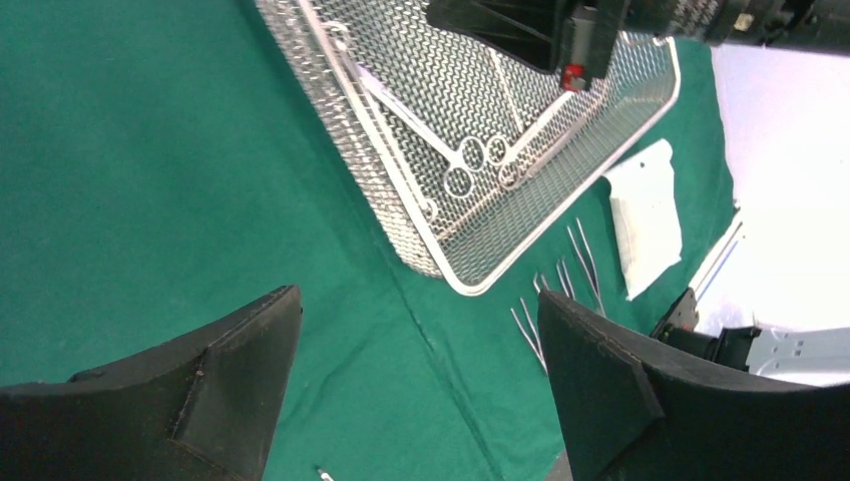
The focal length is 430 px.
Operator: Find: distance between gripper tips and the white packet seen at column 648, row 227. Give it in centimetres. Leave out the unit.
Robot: 43
